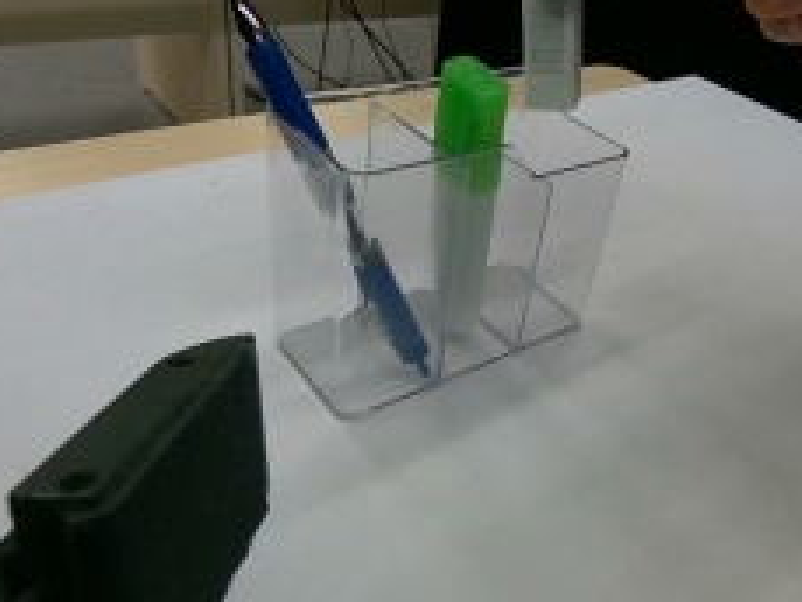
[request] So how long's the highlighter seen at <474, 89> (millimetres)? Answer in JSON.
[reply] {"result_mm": 98}
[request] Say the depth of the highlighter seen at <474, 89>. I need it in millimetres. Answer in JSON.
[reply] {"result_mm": 240}
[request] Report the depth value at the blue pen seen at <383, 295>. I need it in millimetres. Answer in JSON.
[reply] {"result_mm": 254}
